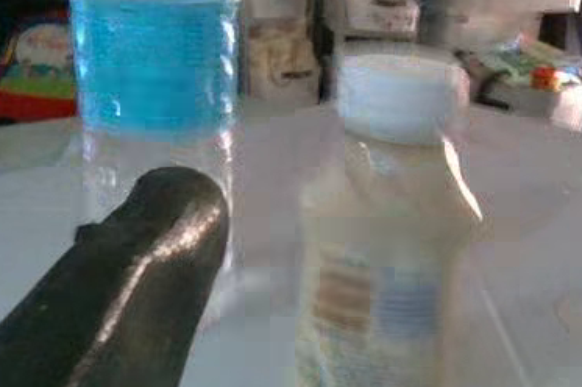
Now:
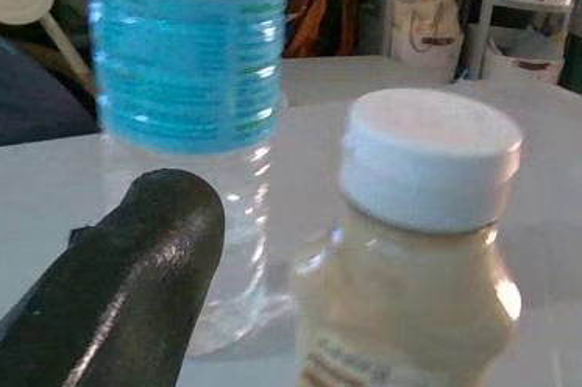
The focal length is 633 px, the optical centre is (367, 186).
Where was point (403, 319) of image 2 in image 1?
[403, 220]
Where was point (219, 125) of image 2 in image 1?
[199, 115]
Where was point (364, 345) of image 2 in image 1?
[374, 248]
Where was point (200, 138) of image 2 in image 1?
[184, 127]
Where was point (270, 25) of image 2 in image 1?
[231, 28]
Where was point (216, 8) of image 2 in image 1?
[191, 14]
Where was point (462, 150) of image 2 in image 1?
[433, 84]
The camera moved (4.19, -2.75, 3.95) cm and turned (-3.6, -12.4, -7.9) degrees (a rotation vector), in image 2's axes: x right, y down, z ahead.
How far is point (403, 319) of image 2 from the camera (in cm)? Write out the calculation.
Match in image 1: (403, 220)
Lens distortion: small
With the camera's turn undone = (403, 220) rotated by (3.6, 12.4, 7.9) degrees = (541, 195)
Shift in x = 541 - 403 = 138 px
Pixels from centre = 541 - 367 = 174 px
Depth = (focal length · move right - pixels from centre · move ahead) / shift = (633 · 4.19 - 174 · 3.95) / 138 = (2652.27 - 687.3) / 138 = 1964.97 / 138 = 14.2 cm
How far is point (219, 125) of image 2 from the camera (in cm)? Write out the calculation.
Match in image 1: (199, 115)
Lens distortion: small
With the camera's turn undone = (199, 115) rotated by (3.6, 12.4, 7.9) degrees = (352, 65)
Shift in x = 352 - 219 = 133 px
Pixels from centre = 352 - 367 = -15 px
Depth = (focal length · move right - pixels from centre · move ahead) / shift = (633 · 4.19 - (-15) · 3.95) / 133 = (2652.27 - (-59.25)) / 133 = 2711.52 / 133 = 20.4 cm
